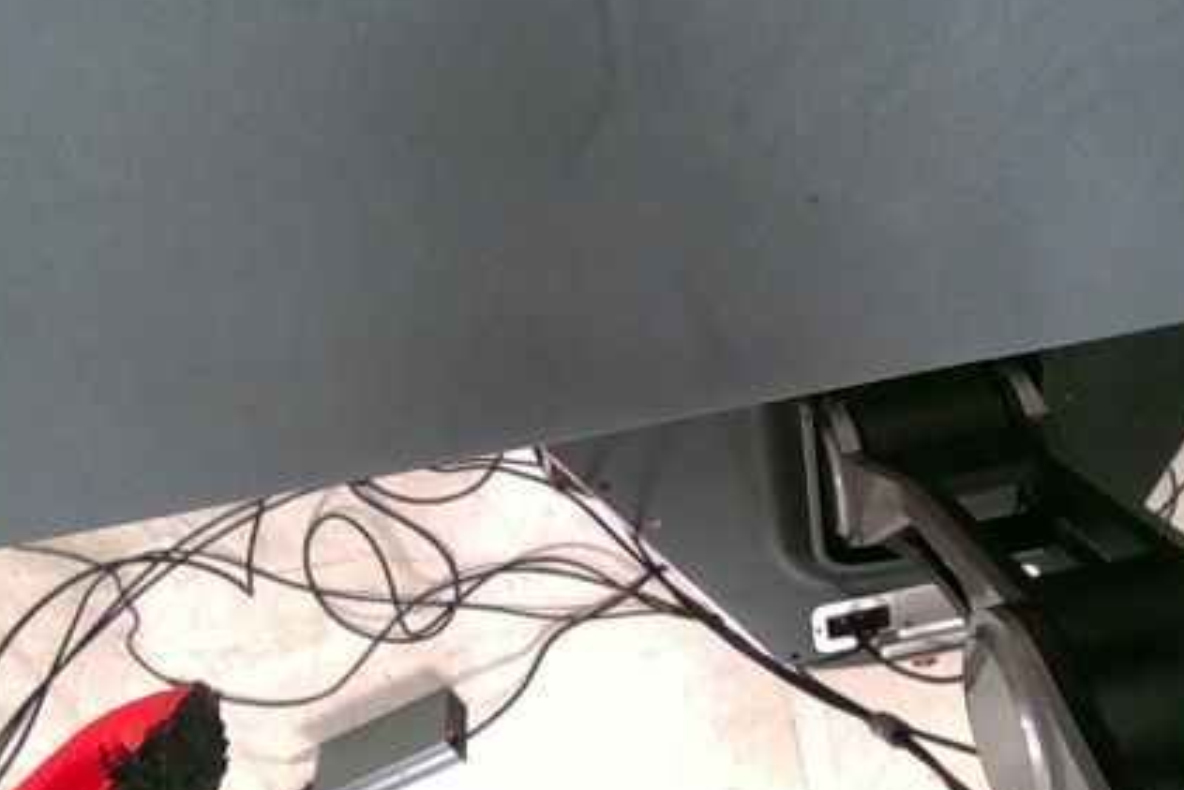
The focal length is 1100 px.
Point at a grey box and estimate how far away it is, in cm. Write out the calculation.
Position in the image: (414, 740)
Edge pixels: (316, 785), (465, 718)
Span in the image = sqrt((465 - 316)^2 + (785 - 718)^2) = 163 px
Actual span: about 22.1 cm
Depth = focal length * actual span / span in the image = 1100 * 22.1 / 163 = 149.1 cm
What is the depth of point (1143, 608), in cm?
51.3
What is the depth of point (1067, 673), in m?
0.489
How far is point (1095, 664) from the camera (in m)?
0.494
